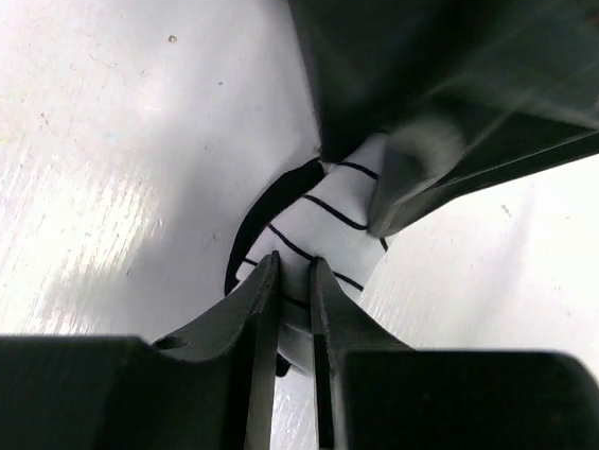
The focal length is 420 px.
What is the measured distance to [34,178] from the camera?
145 millimetres

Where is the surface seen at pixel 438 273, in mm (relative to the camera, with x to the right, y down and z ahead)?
(65, 22, 191)

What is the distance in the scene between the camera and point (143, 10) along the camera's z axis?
0.492 ft

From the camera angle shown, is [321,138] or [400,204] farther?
[321,138]

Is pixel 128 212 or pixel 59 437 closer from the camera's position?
pixel 59 437

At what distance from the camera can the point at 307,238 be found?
0.144 metres

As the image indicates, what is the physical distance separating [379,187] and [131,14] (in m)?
0.110

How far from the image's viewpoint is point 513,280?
0.666ft

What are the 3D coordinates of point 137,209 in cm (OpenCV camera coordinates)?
(-6.0, -0.6, 15.4)

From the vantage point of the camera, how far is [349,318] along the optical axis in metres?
0.090

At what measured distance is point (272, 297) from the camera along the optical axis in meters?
0.116

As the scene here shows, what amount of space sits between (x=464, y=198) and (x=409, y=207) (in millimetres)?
77

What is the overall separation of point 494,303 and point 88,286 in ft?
0.590

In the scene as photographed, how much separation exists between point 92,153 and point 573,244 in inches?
9.03

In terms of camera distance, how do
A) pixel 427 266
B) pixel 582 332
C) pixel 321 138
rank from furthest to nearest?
1. pixel 582 332
2. pixel 427 266
3. pixel 321 138

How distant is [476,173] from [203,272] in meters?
0.105

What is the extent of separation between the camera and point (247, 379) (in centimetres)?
7.6

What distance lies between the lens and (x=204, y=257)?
16.2cm

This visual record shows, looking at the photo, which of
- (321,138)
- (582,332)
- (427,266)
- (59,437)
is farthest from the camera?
(582,332)

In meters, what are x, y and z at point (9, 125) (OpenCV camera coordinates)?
(-0.098, -0.034, 0.142)

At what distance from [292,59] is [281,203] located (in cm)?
5.8

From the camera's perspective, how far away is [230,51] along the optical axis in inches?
6.27

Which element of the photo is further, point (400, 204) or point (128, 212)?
point (128, 212)
